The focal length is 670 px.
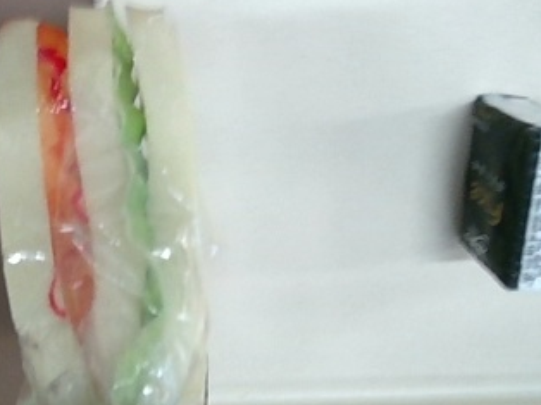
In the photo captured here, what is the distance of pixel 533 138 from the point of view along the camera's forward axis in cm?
27.8

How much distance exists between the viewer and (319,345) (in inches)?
14.24

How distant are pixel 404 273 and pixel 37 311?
246 millimetres

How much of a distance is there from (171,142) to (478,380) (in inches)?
11.35

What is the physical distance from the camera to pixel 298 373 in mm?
367

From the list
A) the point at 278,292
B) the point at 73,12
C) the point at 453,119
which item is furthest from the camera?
the point at 278,292

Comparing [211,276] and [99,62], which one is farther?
[211,276]

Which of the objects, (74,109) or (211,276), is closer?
(74,109)

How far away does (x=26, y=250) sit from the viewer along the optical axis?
0.139 m

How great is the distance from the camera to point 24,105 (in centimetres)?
14.7

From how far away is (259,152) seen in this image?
0.318m

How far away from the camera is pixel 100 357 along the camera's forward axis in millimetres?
133

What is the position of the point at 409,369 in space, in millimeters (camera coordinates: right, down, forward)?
(73, 89, 375)

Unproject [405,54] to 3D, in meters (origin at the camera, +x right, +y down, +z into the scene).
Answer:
(0.062, -0.069, 0.311)

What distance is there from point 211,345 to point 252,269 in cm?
4.8

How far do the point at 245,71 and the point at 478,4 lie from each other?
110mm

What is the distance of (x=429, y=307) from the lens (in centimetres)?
36.2

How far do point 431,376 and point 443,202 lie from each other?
0.101m

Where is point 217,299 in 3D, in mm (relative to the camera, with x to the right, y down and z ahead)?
(-27, 49, 343)

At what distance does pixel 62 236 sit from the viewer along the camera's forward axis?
5.49 inches

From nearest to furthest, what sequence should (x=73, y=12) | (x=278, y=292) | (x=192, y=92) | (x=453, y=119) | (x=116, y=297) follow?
(x=116, y=297)
(x=73, y=12)
(x=192, y=92)
(x=453, y=119)
(x=278, y=292)

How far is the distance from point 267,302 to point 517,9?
0.184 meters

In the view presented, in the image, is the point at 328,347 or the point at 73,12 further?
the point at 328,347
